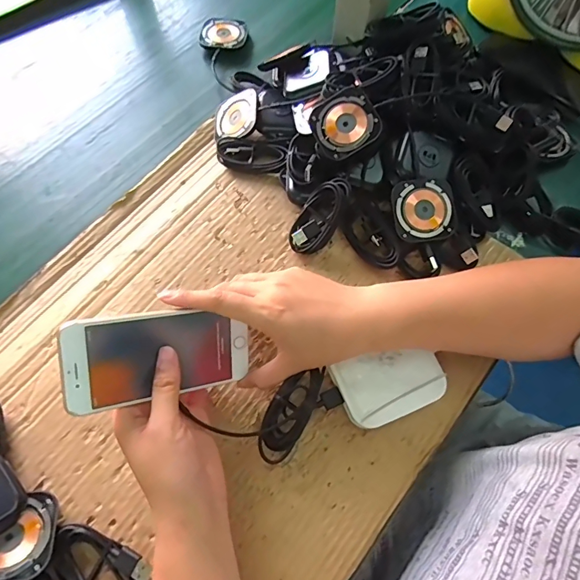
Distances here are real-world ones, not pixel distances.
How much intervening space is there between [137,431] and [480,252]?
359 millimetres

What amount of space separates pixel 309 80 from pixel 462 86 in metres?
0.157

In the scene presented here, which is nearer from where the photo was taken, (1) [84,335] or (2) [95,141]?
(1) [84,335]

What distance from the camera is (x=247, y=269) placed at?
41.5cm

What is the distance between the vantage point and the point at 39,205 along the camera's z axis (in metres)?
0.471

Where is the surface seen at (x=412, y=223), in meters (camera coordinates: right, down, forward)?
(0.117, -0.064, 0.402)

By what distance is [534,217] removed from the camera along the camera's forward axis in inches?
17.10

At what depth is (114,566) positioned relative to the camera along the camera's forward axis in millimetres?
307

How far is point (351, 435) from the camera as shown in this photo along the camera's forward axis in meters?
0.362

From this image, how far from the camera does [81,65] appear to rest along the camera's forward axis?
0.545m

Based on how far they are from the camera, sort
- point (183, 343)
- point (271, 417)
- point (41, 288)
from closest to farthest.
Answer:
point (183, 343) → point (271, 417) → point (41, 288)

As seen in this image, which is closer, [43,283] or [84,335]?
[84,335]

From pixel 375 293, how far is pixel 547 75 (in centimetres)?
44.5

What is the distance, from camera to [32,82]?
0.521 metres

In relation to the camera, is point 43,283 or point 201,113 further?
point 201,113

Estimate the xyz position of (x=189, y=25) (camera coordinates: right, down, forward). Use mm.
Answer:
(-135, -355, 563)

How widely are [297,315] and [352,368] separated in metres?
0.080

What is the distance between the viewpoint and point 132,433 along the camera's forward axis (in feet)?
0.961

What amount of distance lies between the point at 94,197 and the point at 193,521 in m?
0.360

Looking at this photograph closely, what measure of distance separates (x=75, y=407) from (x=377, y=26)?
1.454 feet

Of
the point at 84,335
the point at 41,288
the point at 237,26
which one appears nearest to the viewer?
the point at 84,335

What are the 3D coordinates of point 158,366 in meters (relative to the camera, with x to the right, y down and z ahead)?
(-0.095, 0.056, 0.302)

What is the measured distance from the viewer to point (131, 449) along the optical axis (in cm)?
29.0
